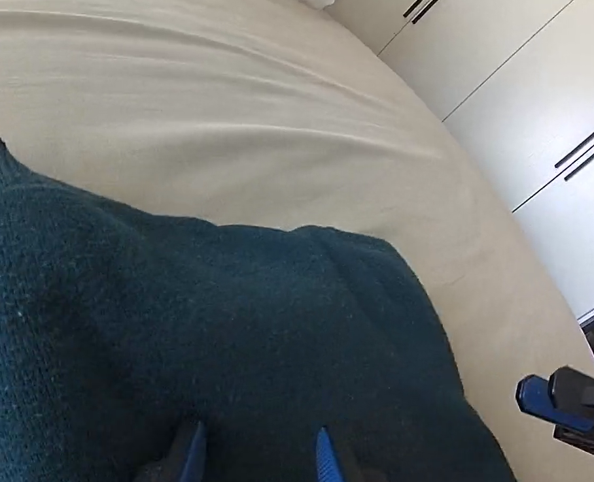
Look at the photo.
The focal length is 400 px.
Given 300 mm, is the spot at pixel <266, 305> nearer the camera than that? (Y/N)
Y.
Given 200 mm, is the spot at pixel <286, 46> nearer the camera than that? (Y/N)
N.
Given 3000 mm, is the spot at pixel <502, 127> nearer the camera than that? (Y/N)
Y.
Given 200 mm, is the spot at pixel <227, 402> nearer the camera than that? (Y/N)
Y.
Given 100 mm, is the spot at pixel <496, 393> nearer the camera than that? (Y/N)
N.
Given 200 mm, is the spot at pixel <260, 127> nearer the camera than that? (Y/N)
N.
